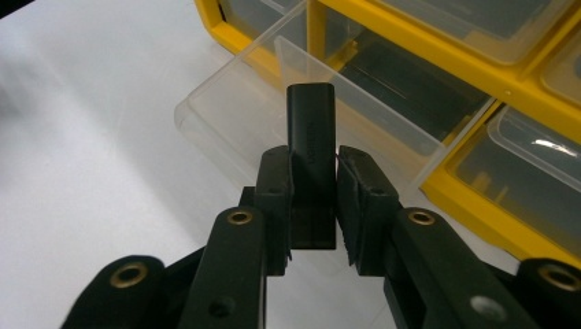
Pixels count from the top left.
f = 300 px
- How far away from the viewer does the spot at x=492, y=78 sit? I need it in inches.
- Close to 5.2 inches.
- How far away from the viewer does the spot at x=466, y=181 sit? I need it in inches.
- Close to 8.0 inches.
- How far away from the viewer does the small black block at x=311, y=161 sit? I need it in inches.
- Close to 4.0 inches.
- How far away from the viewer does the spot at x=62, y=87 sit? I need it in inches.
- Close to 11.9 inches.
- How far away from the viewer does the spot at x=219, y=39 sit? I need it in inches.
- Close to 11.6 inches.
